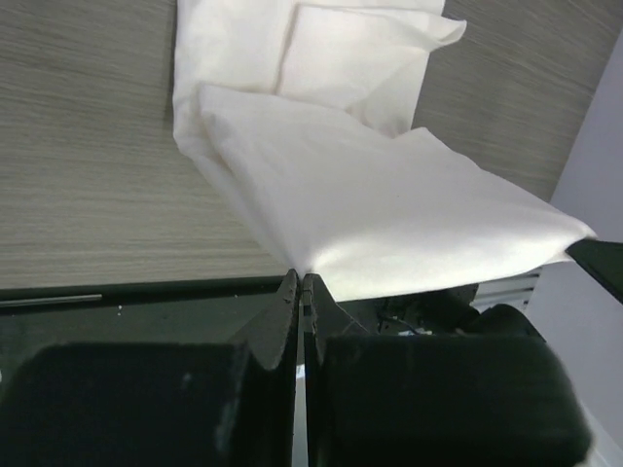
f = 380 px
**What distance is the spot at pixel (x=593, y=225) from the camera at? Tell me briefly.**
Along the camera's viewing axis, the spot at pixel (x=593, y=225) is 64.3 cm out.

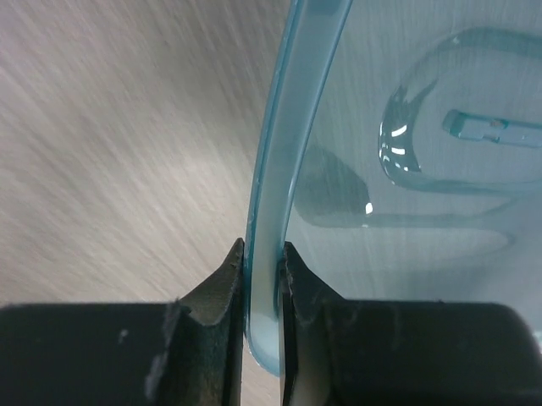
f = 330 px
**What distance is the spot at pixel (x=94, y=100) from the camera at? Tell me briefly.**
Along the camera's viewing axis, the spot at pixel (x=94, y=100) is 14.9 cm out.

